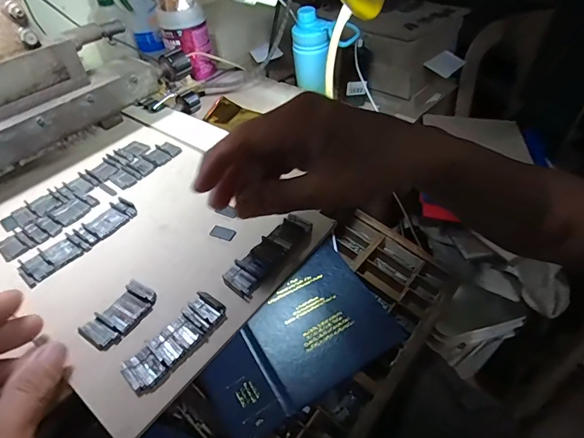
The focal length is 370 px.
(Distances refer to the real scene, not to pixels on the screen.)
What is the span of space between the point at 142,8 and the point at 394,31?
54.8 cm

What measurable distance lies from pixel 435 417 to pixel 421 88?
670mm

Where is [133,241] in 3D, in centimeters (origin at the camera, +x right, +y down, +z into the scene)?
(-13.0, 1.8, 30.4)

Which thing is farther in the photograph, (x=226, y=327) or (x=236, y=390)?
(x=236, y=390)

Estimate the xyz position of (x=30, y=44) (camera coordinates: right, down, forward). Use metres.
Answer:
(-0.222, -0.148, 0.312)

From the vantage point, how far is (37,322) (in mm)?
238

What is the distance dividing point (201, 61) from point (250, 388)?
624 mm

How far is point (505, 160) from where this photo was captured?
291mm

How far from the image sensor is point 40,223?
319mm

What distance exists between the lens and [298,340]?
1.831 ft

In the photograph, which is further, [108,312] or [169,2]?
[169,2]

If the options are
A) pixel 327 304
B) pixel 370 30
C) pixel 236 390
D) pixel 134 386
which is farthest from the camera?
pixel 370 30

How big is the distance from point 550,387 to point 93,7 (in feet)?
4.34

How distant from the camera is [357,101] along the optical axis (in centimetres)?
88.2

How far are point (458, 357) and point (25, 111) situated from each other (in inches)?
38.07

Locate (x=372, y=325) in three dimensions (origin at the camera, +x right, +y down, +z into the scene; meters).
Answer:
(0.128, 0.170, 0.591)

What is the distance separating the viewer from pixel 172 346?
234mm

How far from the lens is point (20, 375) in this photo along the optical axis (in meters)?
0.20

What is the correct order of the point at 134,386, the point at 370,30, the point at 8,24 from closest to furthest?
1. the point at 134,386
2. the point at 8,24
3. the point at 370,30

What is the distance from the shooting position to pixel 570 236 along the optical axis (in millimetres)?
315

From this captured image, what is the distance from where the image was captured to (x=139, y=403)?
0.707 ft

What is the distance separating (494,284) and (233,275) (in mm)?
645

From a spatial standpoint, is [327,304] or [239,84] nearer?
[327,304]
